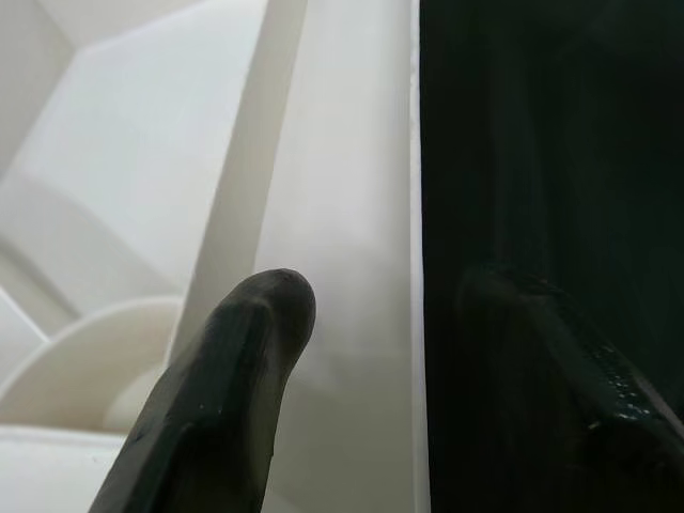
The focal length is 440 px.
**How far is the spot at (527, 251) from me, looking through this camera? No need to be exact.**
14 cm.

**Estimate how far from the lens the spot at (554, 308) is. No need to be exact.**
7 cm.

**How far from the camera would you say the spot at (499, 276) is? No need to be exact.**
8 cm.

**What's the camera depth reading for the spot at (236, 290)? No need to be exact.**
9 cm.

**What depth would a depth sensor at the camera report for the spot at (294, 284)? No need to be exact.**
11 cm.

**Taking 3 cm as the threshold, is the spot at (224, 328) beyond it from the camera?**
Yes.

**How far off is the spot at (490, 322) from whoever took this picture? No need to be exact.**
9 cm.

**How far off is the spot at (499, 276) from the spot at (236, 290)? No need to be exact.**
5 cm.

